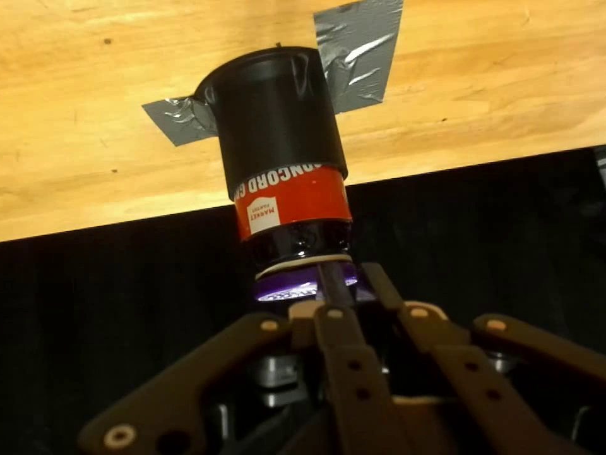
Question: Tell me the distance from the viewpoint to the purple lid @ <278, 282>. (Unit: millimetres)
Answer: I'd estimate 255 millimetres.

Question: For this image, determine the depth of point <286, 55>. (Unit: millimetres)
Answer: Roughly 271 millimetres.

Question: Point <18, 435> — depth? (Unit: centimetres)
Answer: Looks like 71 centimetres.

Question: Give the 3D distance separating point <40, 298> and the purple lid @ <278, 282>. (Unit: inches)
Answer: Around 27 inches.

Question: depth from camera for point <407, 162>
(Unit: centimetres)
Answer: 52 centimetres.

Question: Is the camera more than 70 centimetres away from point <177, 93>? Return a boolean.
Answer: false

